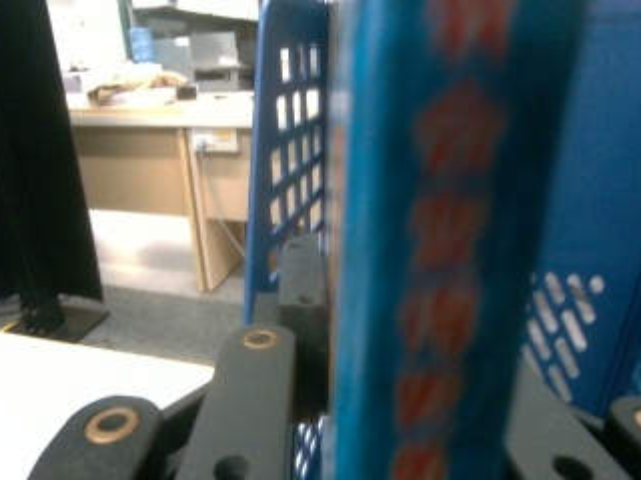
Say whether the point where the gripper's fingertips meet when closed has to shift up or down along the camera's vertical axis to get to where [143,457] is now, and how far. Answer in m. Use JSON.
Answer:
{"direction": "down", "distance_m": 0.020}

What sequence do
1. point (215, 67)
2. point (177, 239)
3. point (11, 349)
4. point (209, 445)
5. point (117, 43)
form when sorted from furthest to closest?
point (215, 67) → point (117, 43) → point (177, 239) → point (11, 349) → point (209, 445)

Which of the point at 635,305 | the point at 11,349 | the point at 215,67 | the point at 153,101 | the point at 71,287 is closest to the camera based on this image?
the point at 635,305

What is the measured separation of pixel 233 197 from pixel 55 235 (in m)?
0.602

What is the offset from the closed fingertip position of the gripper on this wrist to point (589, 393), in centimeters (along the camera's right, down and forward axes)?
(15.4, 8.3, 14.7)

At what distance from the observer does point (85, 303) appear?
65.83 inches

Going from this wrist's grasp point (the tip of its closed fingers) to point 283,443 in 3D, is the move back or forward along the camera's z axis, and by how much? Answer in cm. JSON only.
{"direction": "back", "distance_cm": 6.0}

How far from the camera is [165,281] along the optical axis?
1.875m

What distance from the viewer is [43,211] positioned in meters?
1.325

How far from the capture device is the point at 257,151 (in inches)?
4.80

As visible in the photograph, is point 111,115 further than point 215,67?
No

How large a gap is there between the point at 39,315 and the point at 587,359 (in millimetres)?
1624

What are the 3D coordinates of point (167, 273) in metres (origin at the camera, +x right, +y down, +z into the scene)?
(-0.694, 0.150, 1.940)

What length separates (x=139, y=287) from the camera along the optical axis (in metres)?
1.826

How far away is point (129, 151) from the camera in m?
1.602

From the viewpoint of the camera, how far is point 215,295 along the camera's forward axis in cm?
176.9

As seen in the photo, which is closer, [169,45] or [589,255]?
[589,255]

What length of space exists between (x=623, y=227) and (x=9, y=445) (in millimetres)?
413

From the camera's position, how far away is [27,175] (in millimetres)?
1272

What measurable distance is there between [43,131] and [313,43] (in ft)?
4.445

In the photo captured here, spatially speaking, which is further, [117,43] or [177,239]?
[117,43]

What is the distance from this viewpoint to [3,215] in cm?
127.1

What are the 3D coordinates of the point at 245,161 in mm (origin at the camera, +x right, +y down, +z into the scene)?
(-264, -278, 1520)

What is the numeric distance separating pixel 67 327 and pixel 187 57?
4134 millimetres

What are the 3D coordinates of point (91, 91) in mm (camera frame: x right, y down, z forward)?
(-844, -550, 1557)

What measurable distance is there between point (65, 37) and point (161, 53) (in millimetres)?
1160

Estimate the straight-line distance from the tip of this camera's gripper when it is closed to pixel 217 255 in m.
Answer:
1.736
